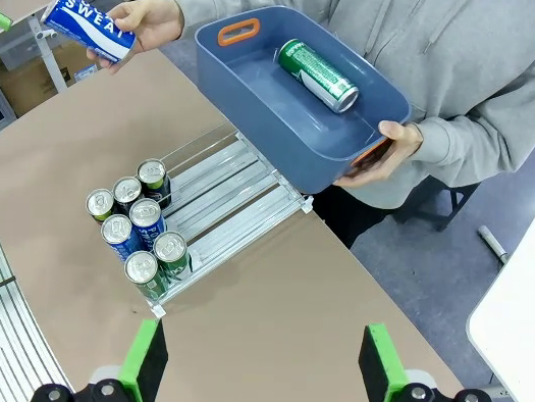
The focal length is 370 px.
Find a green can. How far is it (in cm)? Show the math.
Pixel: (143, 272)
Edge pixels: (135, 285), (157, 265)
Size in pixels = sqrt((157 - 135)**2 + (285 - 265)**2) = 30 px
Actual size ~ 4.6 cm
Distance = focal length * actual size / size in pixels = 370 * 4.6 / 30 = 56.7 cm
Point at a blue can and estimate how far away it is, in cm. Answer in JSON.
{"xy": [68, 15], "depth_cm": 35.7}
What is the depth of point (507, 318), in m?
0.702
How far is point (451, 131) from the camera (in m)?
0.474
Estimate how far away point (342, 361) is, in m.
0.640
